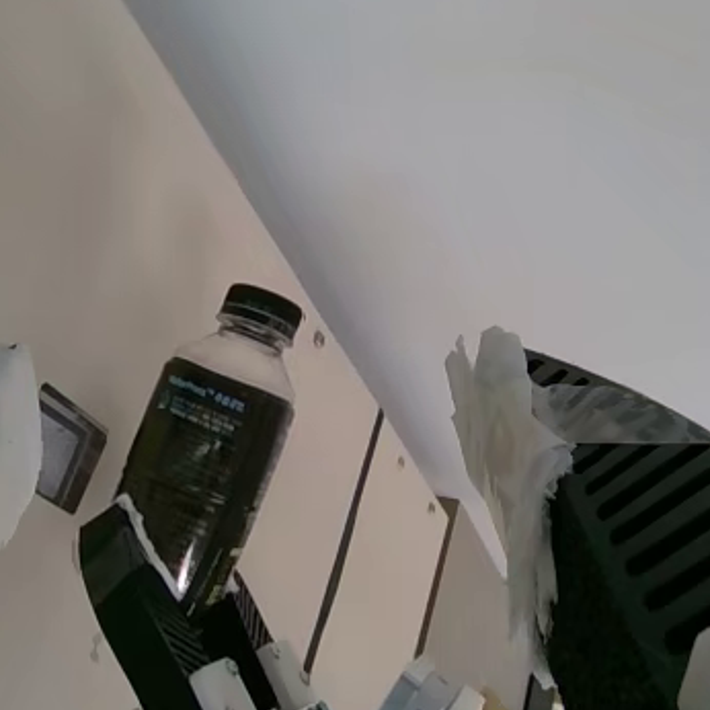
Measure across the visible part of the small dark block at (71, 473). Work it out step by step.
Actual size ≈ 6.2 cm
Edges: (70, 512), (73, 403)
Size in pixels = √((73 − 70)² + (512 − 403)²) = 109 px
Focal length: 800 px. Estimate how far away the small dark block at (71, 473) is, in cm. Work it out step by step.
Depth = focal length × actual size / size in pixels = 800 × 6.2 / 109 = 45.5 cm
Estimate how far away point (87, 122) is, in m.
0.430
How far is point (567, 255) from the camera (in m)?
0.578
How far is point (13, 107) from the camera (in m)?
0.384
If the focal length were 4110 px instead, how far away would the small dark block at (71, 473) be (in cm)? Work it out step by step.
Depth = focal length × actual size / size in pixels = 4110 × 6.2 / 109 = 233.8 cm
